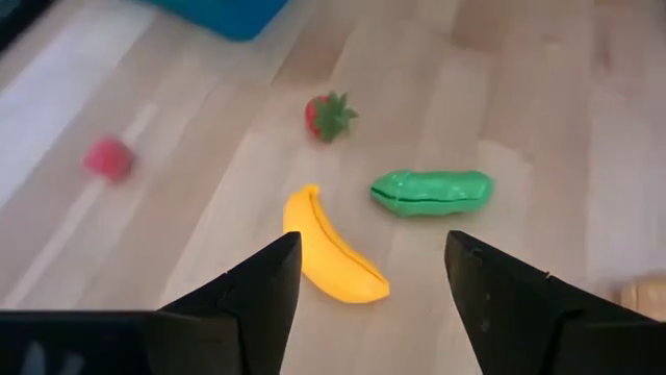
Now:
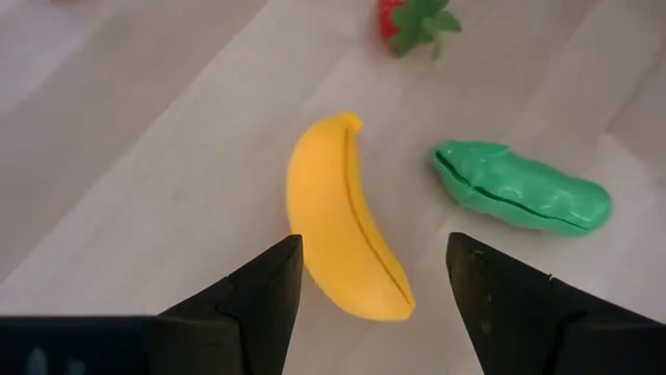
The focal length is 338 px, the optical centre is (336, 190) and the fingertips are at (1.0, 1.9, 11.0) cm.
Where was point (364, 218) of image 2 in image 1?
[336, 238]
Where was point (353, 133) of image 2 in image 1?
[315, 195]
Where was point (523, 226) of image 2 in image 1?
[444, 213]
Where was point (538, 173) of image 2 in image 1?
[435, 178]
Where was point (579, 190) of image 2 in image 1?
[465, 179]
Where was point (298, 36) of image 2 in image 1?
[266, 152]
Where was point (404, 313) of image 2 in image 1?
[384, 291]
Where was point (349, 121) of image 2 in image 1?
[311, 189]
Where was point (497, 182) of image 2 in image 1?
[412, 191]
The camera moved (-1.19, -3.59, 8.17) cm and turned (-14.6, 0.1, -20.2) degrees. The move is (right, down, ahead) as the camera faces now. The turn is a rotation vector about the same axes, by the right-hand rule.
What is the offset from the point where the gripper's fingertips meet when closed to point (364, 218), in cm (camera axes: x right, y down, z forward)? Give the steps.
Match in image 1: (336, 238)
Lens distortion: small
With the camera's turn undone = (336, 238) rotated by (14.6, -0.1, 20.2) degrees = (334, 150)
Shift in y = 150 - 218 = -68 px
Pixels from centre = 150 - 190 = -40 px
Depth = (focal length · move down - pixels from centre · move ahead) / shift = (338 · (-3.59) - (-40) · 8.17) / (-68) = (-1213.42 - (-326.8)) / (-68) = -886.62 / (-68) = 13.0 cm
Right of the camera = (x - centre x) · depth / focal length = (364 - 336) · 13.0 / 338 = 1.1 cm
Down from the camera = (y - centre y) · depth / focal length = (218 - 190) · 13.0 / 338 = 1.1 cm
Offset = (right, down, depth) - fingertips = (1.1, 1.1, 13.0) - (1.0, 1.9, 11.0) = (0.1, -0.8, 2.0) cm
Between the fingers? no
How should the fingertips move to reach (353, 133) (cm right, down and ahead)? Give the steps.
Match in image 1: (315, 195)
Lens distortion: small
With the camera's turn undone = (315, 195) rotated by (14.6, -0.1, 20.2) degrees = (329, 101)
Shift in y = 101 - 133 = -32 px
Pixels from centre = 101 - 190 = -89 px
Depth = (focal length · move down - pixels from centre · move ahead) / shift = (338 · (-3.59) - (-89) · 8.17) / (-32) = (-1213.42 - (-727.13)) / (-32) = -486.29 / (-32) = 15.2 cm
Right of the camera = (x - centre x) · depth / focal length = (353 - 336) · 15.2 / 338 = 0.8 cm
Down from the camera = (y - centre y) · depth / focal length = (133 - 190) · 15.2 / 338 = -2.6 cm
Offset = (right, down, depth) - fingertips = (0.8, -2.6, 15.2) - (1.0, 1.9, 11.0) = (-0.2, -4.5, 4.2) cm
Between the fingers? no
